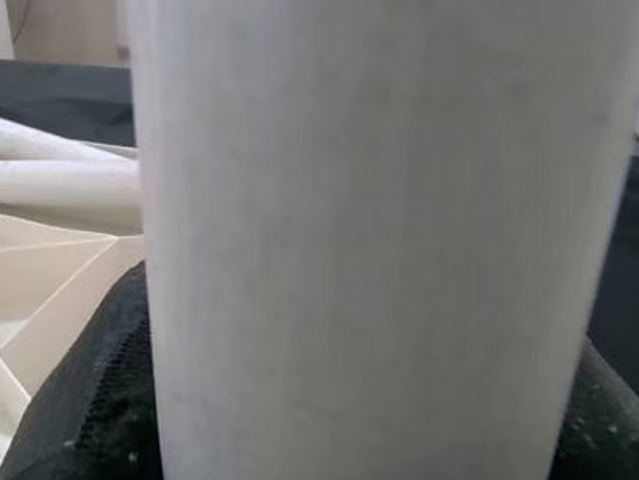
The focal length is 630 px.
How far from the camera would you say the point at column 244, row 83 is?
5.0 cm

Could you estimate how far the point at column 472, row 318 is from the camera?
5.7 cm

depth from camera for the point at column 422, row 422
5.6 cm

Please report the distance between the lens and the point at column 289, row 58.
4.8 cm

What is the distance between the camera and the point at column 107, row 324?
6.7 cm

